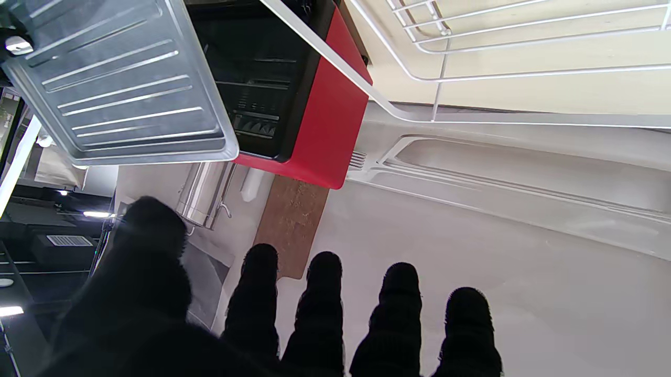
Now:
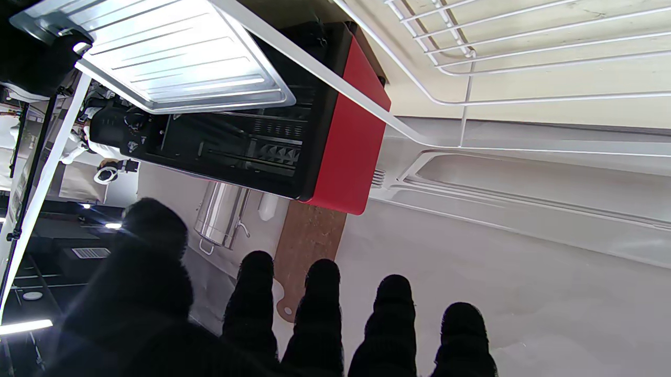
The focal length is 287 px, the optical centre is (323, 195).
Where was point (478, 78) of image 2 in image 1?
[452, 59]
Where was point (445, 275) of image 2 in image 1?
[419, 254]
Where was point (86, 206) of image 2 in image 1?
[63, 193]
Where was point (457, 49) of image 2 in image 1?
[433, 25]
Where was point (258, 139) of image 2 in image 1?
[242, 115]
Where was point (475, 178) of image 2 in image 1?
[451, 162]
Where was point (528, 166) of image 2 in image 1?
[500, 152]
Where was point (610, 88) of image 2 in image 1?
[572, 71]
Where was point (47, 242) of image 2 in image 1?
[20, 228]
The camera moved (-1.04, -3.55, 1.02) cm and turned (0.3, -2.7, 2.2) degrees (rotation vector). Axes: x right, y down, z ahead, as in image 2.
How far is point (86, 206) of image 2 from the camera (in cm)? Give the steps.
In image 1: (63, 193)
Lens distortion: small
Without the rotation = (63, 193) rotated by (-0.3, 2.7, -2.2) degrees = (87, 204)
Parallax in y = 204 - 206 = -2 px, too small to triangulate
Depth by eye ≈ 349.8 cm
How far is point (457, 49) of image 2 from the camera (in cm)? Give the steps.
In image 1: (433, 25)
Lens distortion: small
Without the rotation = (433, 25) rotated by (-0.3, 2.7, -2.2) degrees = (442, 19)
Parallax in y = 19 - 49 = -30 px
Pixels from centre = 19 - 195 = -176 px
Depth = (focal length × move down - pixels from centre × move ahead) / parallax = (287 × (-3.55) - (-176) × 1.02) / (-30) = (-1018.85 - (-179.52)) / (-30) = -839.33 / (-30) = 28.0 cm
